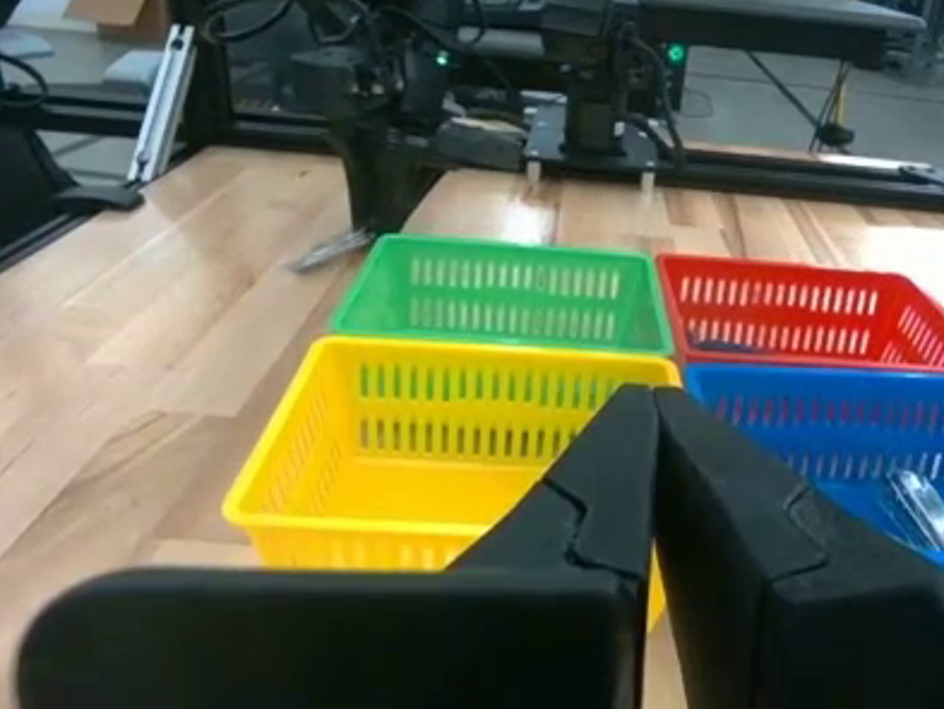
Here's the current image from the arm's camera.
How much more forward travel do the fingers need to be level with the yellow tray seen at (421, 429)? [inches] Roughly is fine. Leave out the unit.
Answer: 8
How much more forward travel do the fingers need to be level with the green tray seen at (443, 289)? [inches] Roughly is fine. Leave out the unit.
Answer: 12
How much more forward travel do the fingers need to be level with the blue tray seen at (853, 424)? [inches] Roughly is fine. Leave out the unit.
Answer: 8
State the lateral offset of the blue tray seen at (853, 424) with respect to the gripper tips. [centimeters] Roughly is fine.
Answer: right 11
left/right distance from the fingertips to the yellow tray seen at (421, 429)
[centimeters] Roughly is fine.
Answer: left 8
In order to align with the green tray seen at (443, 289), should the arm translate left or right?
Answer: left
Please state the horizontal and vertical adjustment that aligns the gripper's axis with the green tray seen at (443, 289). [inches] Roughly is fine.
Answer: left 4; down 4
